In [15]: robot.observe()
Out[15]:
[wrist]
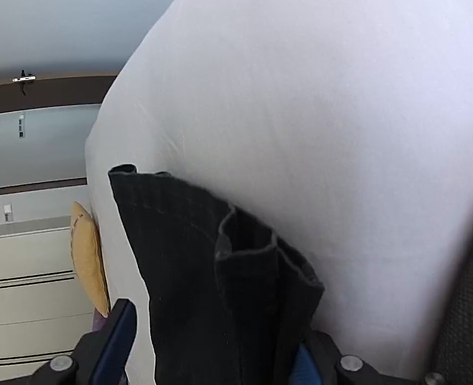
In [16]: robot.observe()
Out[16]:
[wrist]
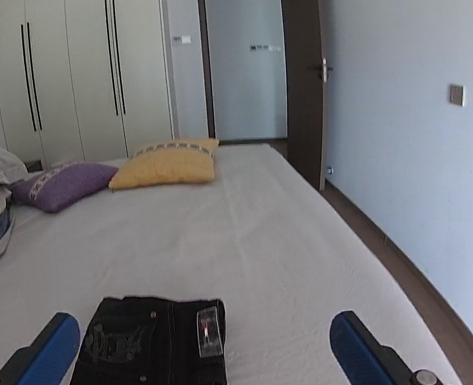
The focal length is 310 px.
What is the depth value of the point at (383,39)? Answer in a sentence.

The point at (383,39) lies at roughly 1.38 m from the camera.

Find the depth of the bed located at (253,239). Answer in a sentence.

The scene depth at the bed located at (253,239) is 0.73 m.

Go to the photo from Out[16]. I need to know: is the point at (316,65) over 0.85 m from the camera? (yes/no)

yes

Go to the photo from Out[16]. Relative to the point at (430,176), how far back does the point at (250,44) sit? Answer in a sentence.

The range offset of the point at (250,44) beyond the point at (430,176) is 1.95 m.

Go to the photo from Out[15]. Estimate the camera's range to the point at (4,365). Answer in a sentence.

Measured from the camera, the point at (4,365) is 1.69 m away.

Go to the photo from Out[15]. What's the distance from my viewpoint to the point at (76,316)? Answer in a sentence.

The camera sees the point at (76,316) at a depth of 2.09 m.

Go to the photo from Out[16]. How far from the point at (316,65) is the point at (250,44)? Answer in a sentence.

The real-world distance between the point at (250,44) and the point at (316,65) is approximately 1.42 m.

